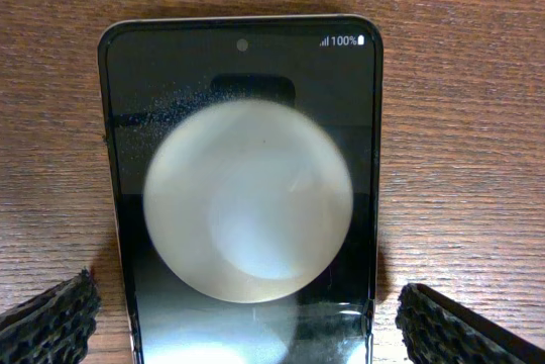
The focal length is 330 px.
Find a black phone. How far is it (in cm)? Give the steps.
Pixel: (184, 65)
Edges: (113, 189), (377, 189)
Size in pixels = 377 - 113 = 264 px
Real size: about 7.1 cm
Depth = focal length * real size / size in pixels = 330 * 7.1 / 264 = 8.9 cm
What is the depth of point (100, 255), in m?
0.097
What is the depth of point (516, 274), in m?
0.107
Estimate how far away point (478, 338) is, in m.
0.068
